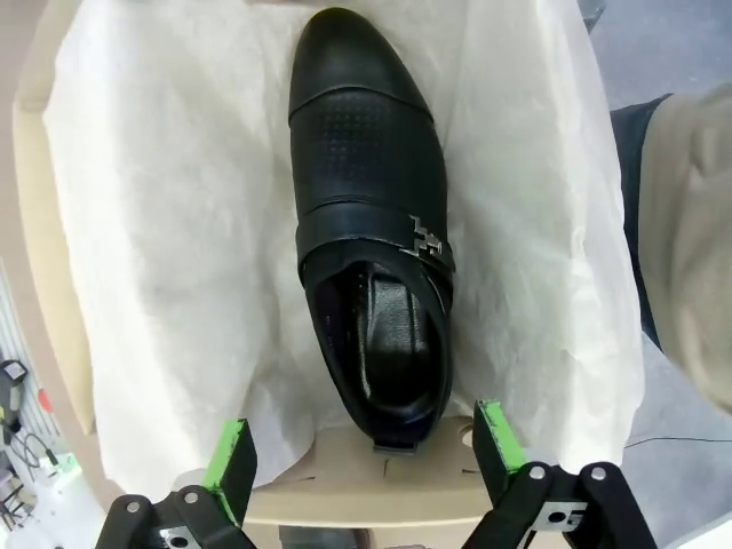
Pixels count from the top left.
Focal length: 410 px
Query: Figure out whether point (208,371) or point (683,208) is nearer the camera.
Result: From the camera's viewpoint, the closer of point (683,208) and point (208,371) is point (208,371).
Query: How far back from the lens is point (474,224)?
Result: The camera is separated from point (474,224) by 23.5cm.
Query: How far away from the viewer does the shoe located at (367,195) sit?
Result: The estimated depth of the shoe located at (367,195) from the camera is 19.7cm.
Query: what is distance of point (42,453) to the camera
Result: From where the picture was taken, point (42,453) is about 56.7cm away.
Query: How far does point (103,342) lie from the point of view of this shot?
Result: From the viewpoint of this photo, point (103,342) is 29.7cm away.
